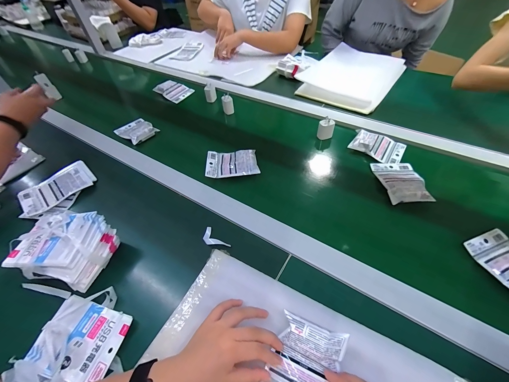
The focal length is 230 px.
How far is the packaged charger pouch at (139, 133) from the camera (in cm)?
73.4
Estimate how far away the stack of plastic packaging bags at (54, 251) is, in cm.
43.5
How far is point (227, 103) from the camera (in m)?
0.764
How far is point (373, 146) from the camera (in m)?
0.611
